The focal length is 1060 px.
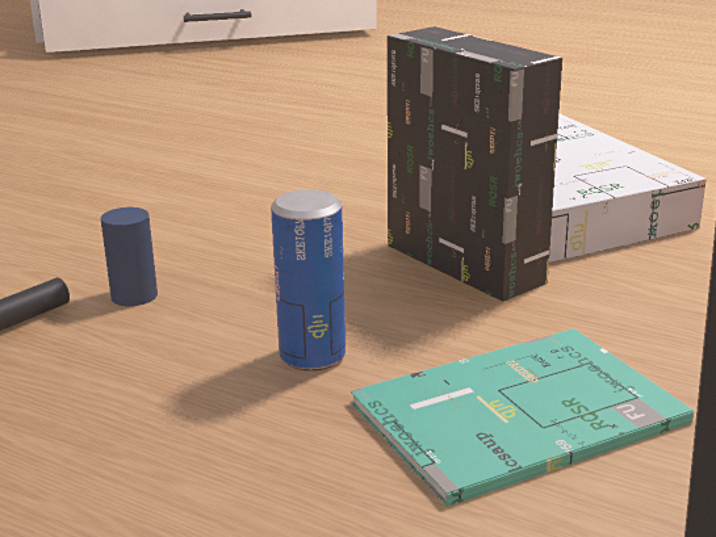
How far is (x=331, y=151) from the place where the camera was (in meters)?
1.300

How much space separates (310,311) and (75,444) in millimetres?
194

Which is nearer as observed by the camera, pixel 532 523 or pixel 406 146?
pixel 532 523

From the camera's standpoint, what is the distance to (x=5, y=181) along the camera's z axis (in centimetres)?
122.1

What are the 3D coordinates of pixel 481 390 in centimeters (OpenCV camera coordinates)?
(9.1, 9.0, 77.2)

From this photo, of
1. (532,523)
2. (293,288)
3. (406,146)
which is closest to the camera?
(532,523)

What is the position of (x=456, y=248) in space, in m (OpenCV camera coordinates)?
(0.089, -0.018, 0.953)

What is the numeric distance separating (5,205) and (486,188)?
0.555 meters

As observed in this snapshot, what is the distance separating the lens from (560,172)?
1063 mm

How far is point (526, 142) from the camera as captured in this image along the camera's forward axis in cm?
87.3

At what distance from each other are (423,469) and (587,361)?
0.189 metres

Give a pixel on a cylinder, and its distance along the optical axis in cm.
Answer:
(129,256), 90.8 cm

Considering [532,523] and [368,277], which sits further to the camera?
[368,277]

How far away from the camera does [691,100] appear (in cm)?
147.7

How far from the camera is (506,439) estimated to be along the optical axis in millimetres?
715

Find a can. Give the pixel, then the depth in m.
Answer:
[309, 279], 0.784 m

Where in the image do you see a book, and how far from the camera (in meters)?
(516, 414), 0.743 meters

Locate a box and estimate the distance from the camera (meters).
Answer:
(472, 156), 0.902 meters

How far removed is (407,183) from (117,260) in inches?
10.77

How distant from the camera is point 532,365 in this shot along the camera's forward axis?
804 mm

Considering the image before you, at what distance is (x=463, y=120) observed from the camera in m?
0.899
